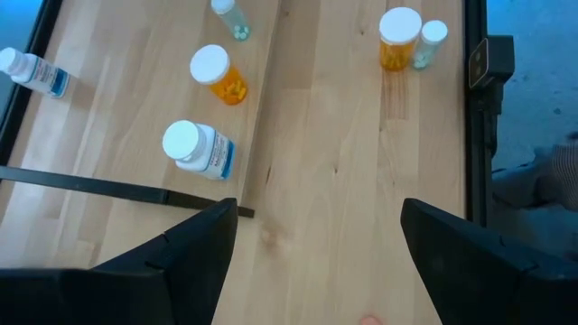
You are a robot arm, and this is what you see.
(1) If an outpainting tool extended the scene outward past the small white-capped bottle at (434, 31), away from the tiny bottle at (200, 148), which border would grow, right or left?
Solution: right
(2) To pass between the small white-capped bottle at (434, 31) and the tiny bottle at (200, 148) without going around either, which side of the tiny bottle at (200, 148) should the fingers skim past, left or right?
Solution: right
